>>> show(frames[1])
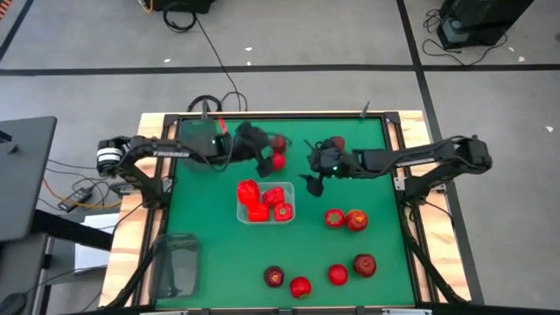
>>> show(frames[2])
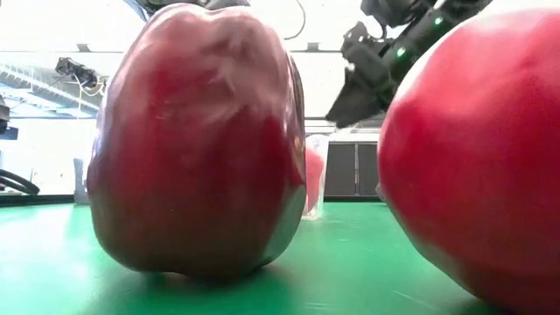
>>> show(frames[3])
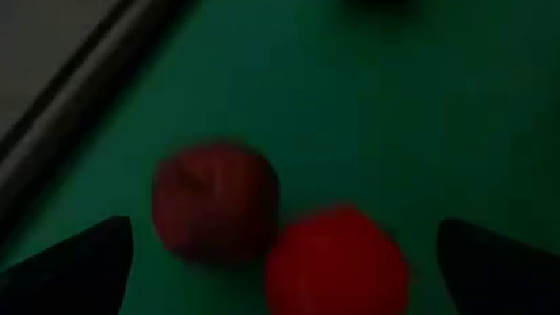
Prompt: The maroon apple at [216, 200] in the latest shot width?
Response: Approximately 6.1 centimeters

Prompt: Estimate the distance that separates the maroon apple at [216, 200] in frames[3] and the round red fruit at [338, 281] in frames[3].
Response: Approximately 6.4 centimeters

